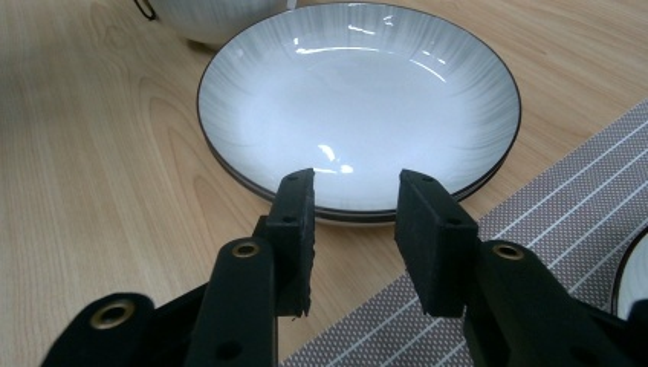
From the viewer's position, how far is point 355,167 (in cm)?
19.2

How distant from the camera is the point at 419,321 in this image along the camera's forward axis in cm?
14.8

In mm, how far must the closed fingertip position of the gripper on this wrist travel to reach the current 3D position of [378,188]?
73

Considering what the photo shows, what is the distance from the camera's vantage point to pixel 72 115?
0.235 metres

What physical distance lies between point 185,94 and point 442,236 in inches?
9.04

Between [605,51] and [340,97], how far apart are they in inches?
9.02

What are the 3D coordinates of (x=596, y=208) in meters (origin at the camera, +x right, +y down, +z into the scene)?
(0.150, 0.014, 0.181)

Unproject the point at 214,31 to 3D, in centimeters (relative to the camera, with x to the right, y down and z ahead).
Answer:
(-7.8, -10.9, 23.7)

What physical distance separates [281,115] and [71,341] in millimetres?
177

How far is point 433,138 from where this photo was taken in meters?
0.198

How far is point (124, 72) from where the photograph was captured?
26.4 centimetres

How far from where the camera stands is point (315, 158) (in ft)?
0.643

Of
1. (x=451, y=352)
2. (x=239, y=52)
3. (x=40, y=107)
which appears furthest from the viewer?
(x=40, y=107)

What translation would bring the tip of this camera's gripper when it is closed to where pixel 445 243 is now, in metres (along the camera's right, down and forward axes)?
(0.018, 0.007, -0.039)

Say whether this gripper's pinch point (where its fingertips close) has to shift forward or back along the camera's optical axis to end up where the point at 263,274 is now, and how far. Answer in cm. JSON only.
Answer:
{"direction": "back", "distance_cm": 5.0}

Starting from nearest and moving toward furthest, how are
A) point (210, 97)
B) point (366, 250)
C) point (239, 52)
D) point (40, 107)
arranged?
1. point (366, 250)
2. point (210, 97)
3. point (239, 52)
4. point (40, 107)

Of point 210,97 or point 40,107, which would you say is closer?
point 210,97

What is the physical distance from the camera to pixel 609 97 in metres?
0.236

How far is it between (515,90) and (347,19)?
0.130 meters

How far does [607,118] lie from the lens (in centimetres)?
22.3

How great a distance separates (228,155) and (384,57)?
14.3cm

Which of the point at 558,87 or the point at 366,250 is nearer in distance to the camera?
the point at 366,250

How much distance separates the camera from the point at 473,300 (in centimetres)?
7.3

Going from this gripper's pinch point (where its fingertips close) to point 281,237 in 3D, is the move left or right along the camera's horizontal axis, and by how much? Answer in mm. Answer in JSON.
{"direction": "left", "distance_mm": 18}

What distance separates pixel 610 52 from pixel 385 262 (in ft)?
0.883

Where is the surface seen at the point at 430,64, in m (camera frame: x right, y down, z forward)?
(0.074, -0.082, 0.230)
